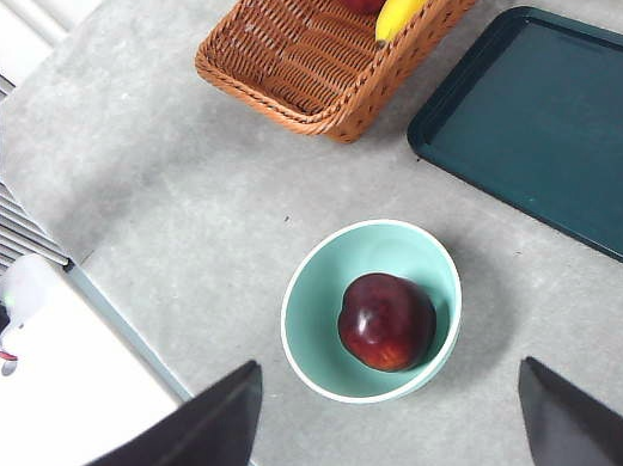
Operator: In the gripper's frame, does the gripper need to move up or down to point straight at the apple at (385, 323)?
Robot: Down
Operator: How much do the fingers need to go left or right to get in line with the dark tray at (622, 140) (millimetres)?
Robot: 166 mm right
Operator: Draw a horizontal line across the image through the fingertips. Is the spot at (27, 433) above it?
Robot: No
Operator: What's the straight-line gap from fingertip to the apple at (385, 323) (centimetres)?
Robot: About 20.2 cm
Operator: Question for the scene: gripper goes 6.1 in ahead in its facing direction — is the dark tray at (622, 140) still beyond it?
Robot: Yes
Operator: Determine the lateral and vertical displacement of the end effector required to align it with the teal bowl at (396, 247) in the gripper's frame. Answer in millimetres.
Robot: 5 mm right, 62 mm down
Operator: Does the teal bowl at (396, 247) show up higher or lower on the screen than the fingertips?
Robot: Higher
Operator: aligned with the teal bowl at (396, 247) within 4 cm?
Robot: No
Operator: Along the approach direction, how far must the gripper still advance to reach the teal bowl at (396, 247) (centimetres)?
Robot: About 23.9 cm
